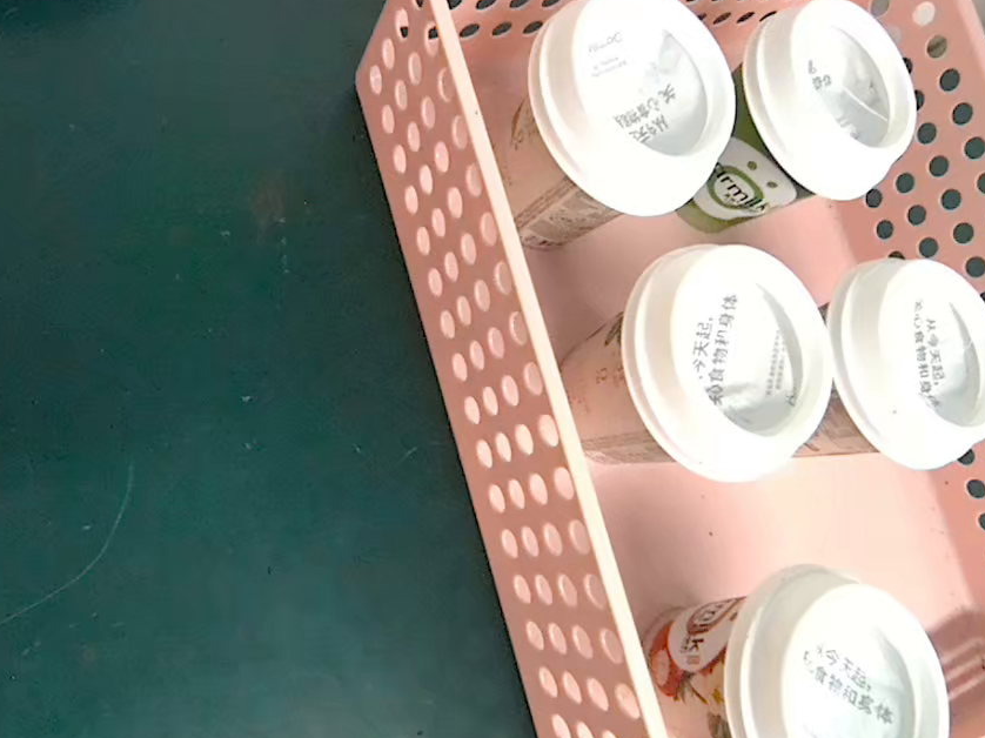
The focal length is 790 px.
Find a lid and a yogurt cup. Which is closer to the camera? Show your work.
Lid: at (829, 79), depth: about 29.2 cm
Yogurt cup: at (797, 676), depth: about 22.6 cm
Comparison: 22.6 < 29.2
Answer: yogurt cup
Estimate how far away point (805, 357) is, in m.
0.256
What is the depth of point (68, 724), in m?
0.228
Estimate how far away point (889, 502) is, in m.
0.358
